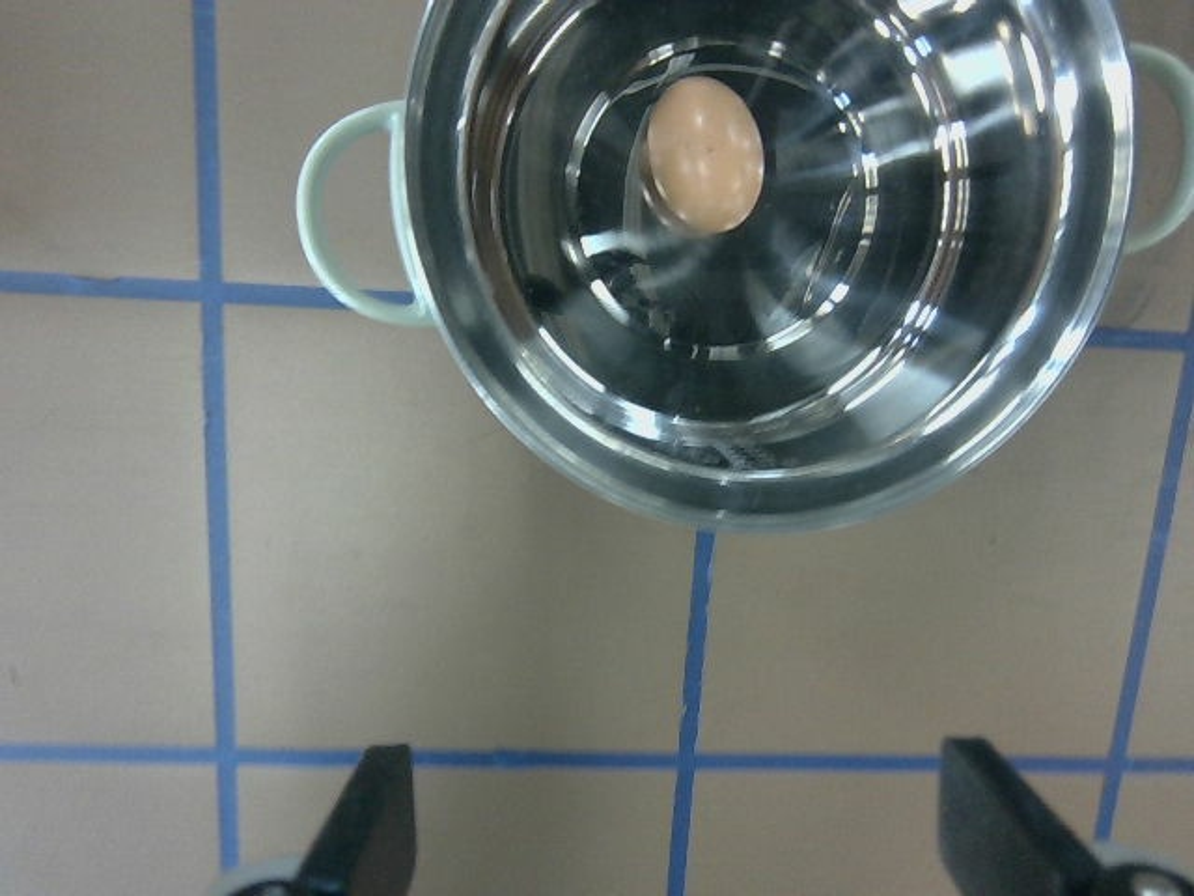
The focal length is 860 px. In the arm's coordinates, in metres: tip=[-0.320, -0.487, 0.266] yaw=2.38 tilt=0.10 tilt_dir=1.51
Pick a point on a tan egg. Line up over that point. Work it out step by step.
Tan egg: at (702, 131)
Going straight down, the gripper lands at: (593, 470)
Error right in the image ≈ 0.037 m
Error up in the image ≈ 0.143 m
Image right, in the arm's axes = (cos(yaw), sin(yaw)) = (cos(2.38), sin(2.38)) = (-0.724, 0.690)
Image up, in the arm's axes = (-sin(yaw), cos(yaw)) = (-0.690, -0.724)
Move = error right × image right + error up × image up = 0.037 × (-0.724, 0.690) + 0.143 × (-0.690, -0.724) = (-0.125, -0.078) m
New position = tip + move = (-0.320, -0.487) + (-0.125, -0.078) = (-0.445, -0.565) m
Distance to move = √((-0.125)² + (-0.078)²) = 0.147 m
Lined up before moving (within 0.02 m)? 0.147 ≥ 0.02, so no
